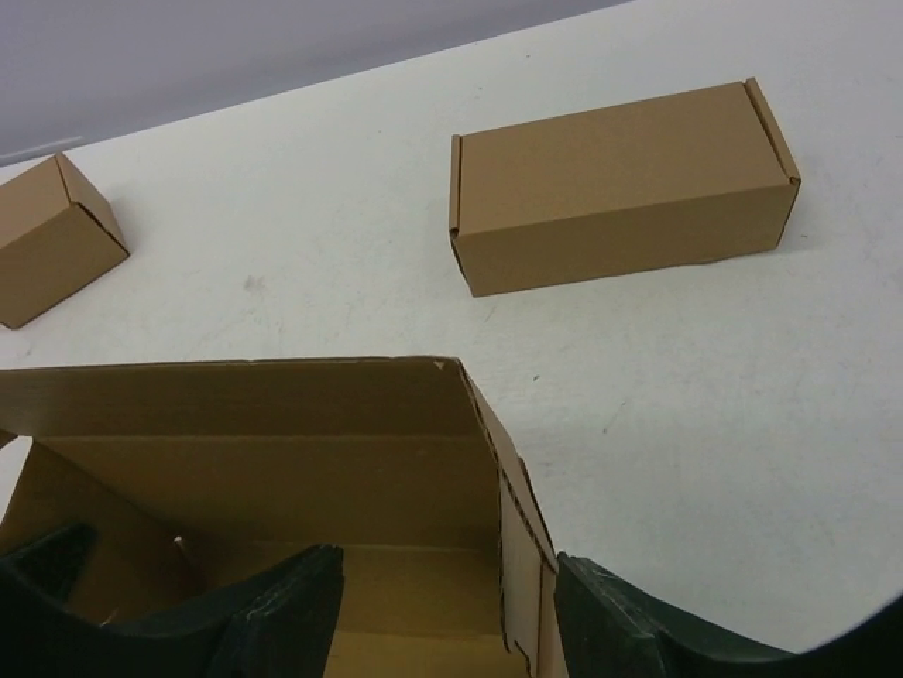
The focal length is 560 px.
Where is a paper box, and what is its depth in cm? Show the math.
Position in the image: (672, 180)
Opposite edges: (451, 225), (792, 158)
Span in pixels = √((792 - 451)² + (225 - 158)²) = 348 px
Actual span ≈ 17.6 cm
Distance from the camera = focal length · actual span / span in pixels = 560 · 17.6 / 348 = 28.3 cm
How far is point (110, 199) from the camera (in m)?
0.535
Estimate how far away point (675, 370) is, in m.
0.281
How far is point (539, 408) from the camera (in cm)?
28.9
